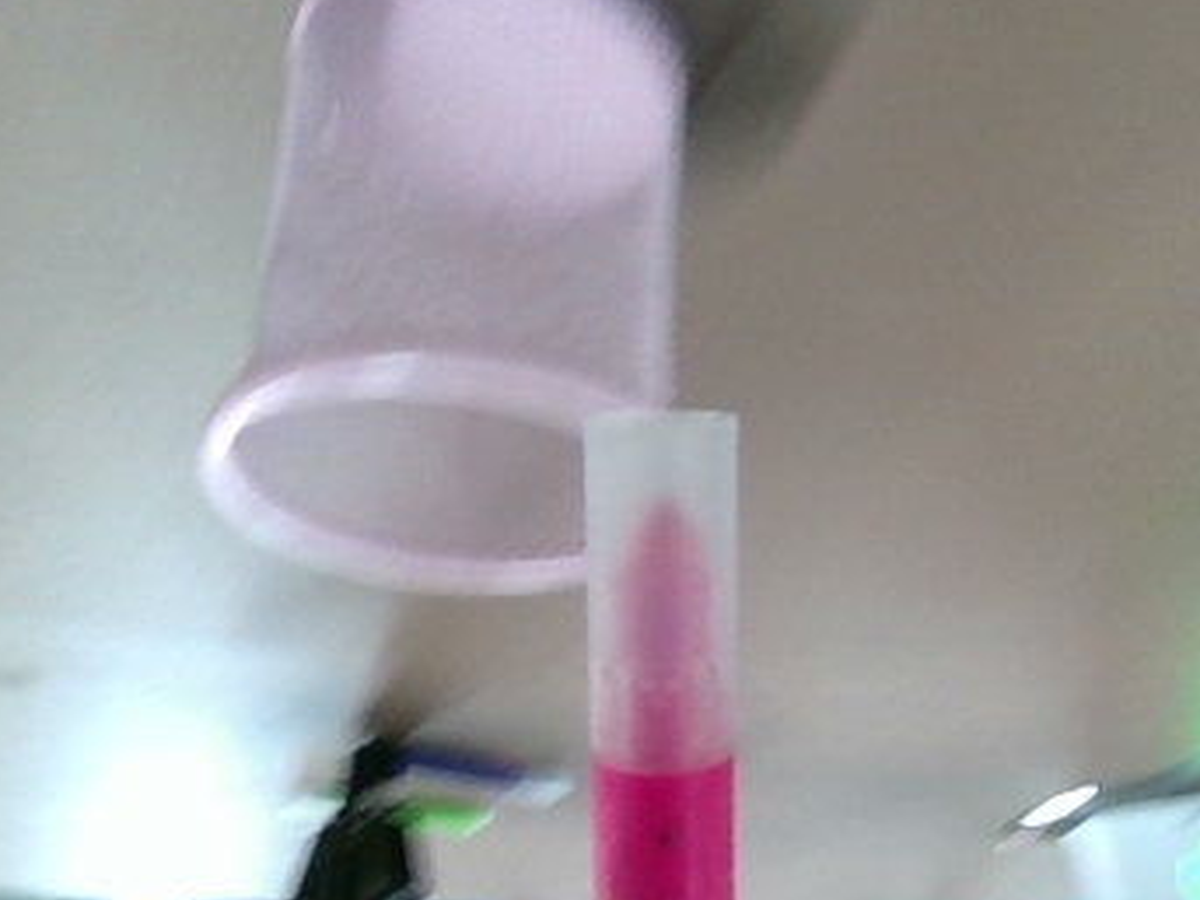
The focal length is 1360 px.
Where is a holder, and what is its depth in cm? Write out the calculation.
Location: (470, 204)
Endpoints: (275, 213), (671, 300)
Size in the image = √((671 - 275)² + (300 - 213)²) = 405 px
Physical size ≈ 7.5 cm
Depth = focal length × physical size / size in the image = 1360 × 7.5 / 405 = 25.2 cm
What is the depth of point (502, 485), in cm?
30.1
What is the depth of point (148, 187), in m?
0.317
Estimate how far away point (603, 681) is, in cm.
14.0
